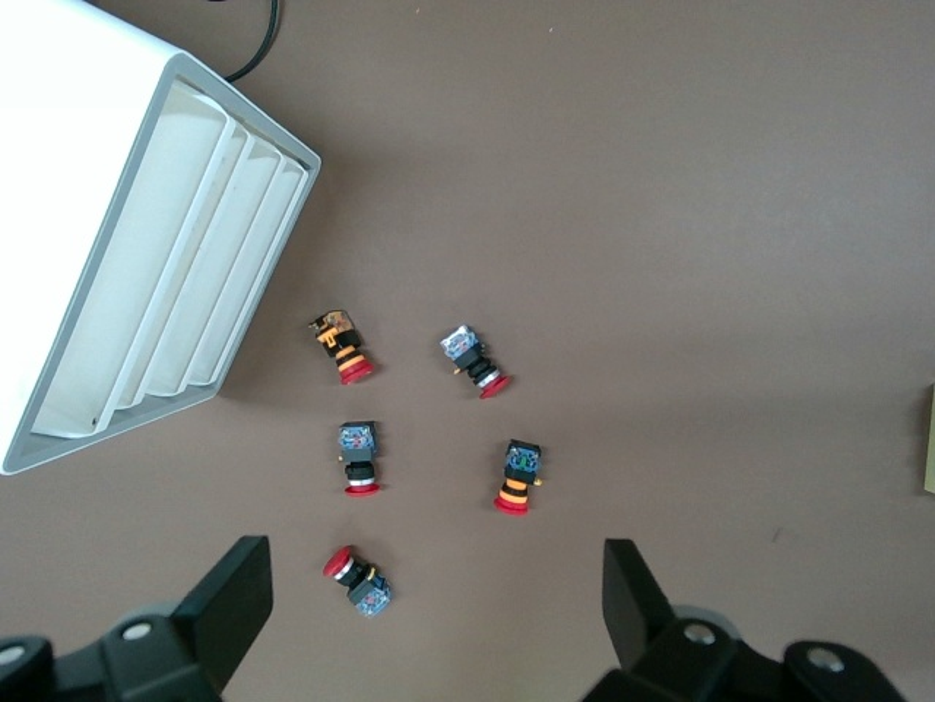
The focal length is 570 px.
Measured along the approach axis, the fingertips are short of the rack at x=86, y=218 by 0.178 meters.
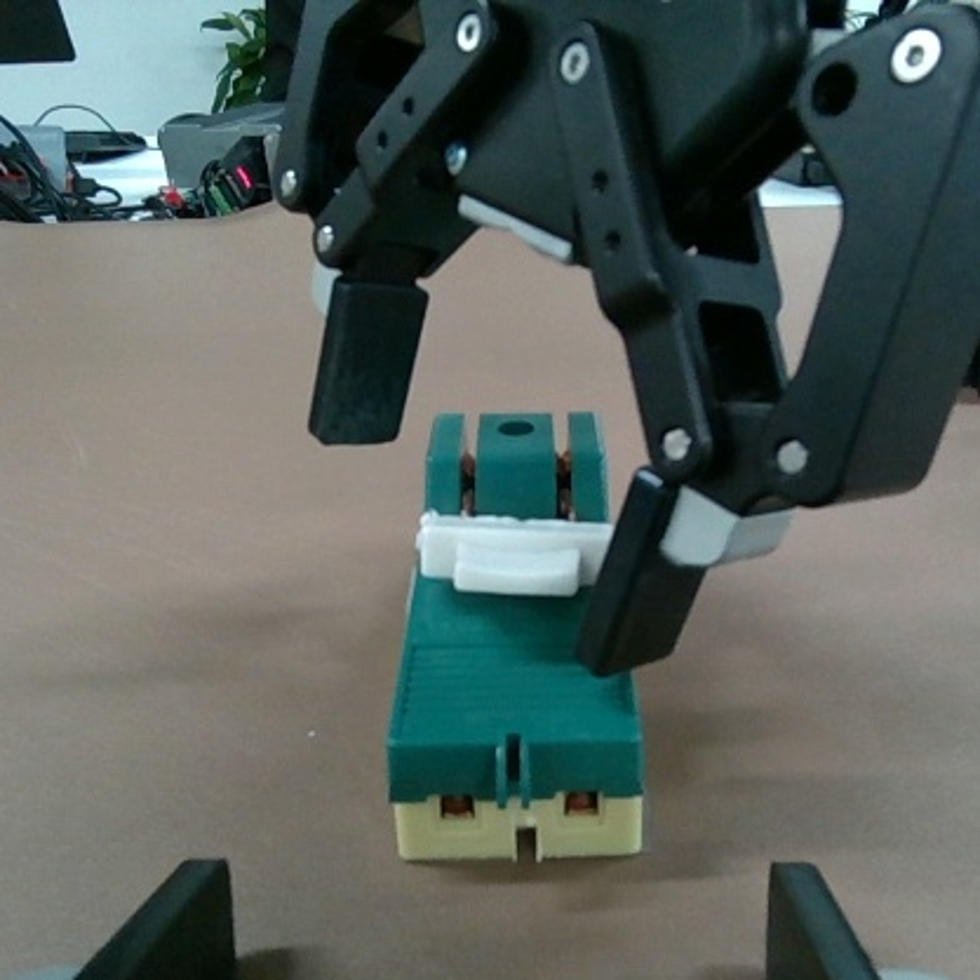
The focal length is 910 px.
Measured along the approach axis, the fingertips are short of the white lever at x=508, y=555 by 0.013 meters.
